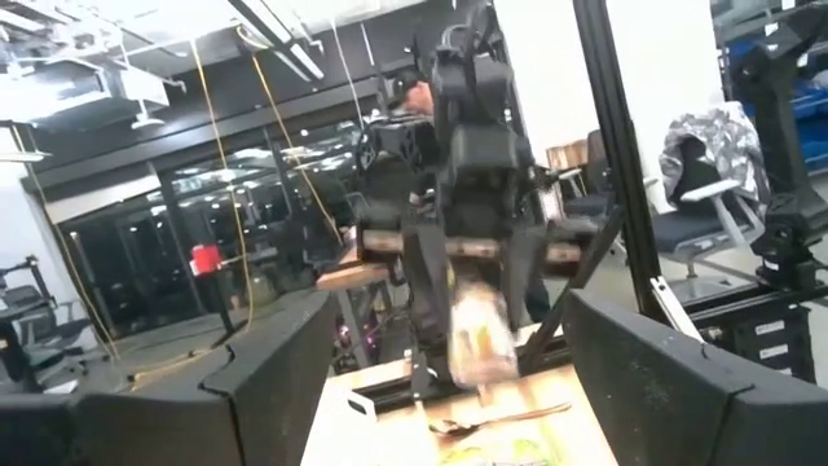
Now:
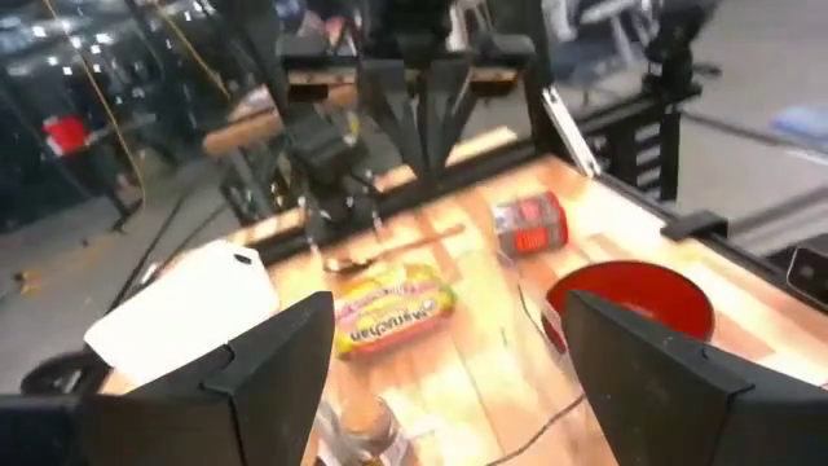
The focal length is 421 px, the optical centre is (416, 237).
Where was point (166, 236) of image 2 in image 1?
hidden
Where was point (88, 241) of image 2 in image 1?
[194, 352]
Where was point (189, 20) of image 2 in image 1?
[316, 171]
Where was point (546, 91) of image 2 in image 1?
[654, 280]
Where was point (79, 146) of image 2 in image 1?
[212, 270]
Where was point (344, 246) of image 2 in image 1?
[448, 407]
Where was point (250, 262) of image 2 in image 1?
[364, 411]
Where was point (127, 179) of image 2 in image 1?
[239, 300]
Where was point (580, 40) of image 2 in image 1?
[681, 215]
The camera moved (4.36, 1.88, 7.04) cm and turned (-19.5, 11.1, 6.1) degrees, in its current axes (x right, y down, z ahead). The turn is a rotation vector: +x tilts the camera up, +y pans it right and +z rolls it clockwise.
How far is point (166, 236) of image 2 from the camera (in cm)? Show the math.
Match in image 1: hidden, so can't triangulate
Depth by eye ≈ 348.0 cm
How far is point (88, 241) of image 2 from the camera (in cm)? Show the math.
Match in image 1: (194, 352)
Lens distortion: small
Without the rotation = (194, 352) rotated by (19.5, -11.1, -6.1) degrees = (98, 240)
Disparity in x = 98 - 88 = 10 px
Pixels from centre = 98 - 416 = -318 px
Depth = (focal length * move right - pixels from centre * move ahead) / disparity = (421 * 4.36 - (-318) * 7.04) / 10 = (1835.56 - (-2238.72)) / 10 = 4074.28 / 10 = 407.4 cm
